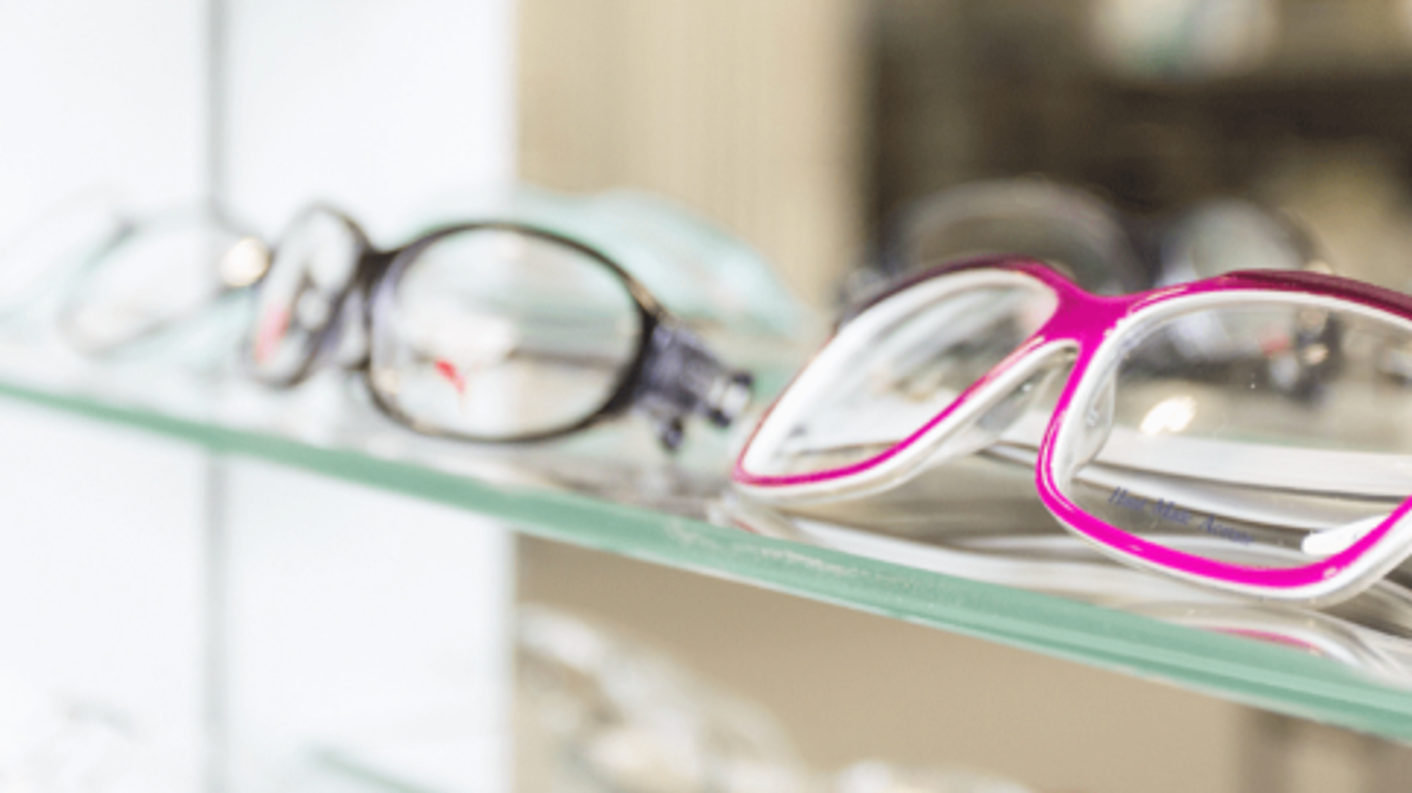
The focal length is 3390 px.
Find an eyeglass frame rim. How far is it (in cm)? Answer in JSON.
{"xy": [1317, 581], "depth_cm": 40.5}
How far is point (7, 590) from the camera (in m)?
0.694
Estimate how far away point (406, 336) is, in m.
0.578
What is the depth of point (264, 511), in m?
0.718
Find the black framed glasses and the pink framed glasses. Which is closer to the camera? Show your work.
Black framed glasses: pixel (482, 333), depth ≈ 57.7 cm
Pink framed glasses: pixel (1182, 418), depth ≈ 49.0 cm
Compare the depths: 49.0 < 57.7
Answer: pink framed glasses
